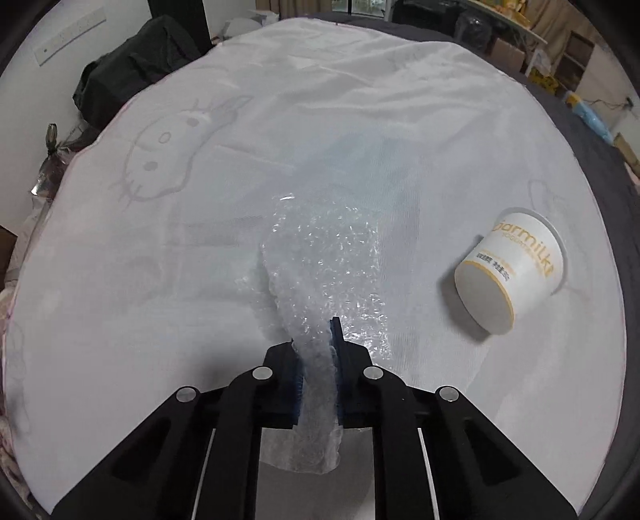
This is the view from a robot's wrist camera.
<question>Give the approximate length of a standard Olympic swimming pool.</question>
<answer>50 metres</answer>
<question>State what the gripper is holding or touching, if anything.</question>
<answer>The gripper is holding a piece of clear bubble wrap between its jaws.</answer>
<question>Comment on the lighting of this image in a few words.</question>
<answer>Soft, fairly dim indoor light</answer>
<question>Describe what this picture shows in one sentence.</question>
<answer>A black two-jawed gripper reaches over a round surface covered in white cloth with a faint cartoon cat on it, with clear bubble wrap between its jaws and a white paper cup lying on its side to the right.</answer>
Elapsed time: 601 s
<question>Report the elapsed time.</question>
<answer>The elapsed time is 601 seconds.</answer>
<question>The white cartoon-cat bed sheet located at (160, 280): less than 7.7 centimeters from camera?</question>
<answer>Nope.</answer>
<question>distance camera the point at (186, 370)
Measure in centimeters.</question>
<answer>12.9 centimeters.</answer>
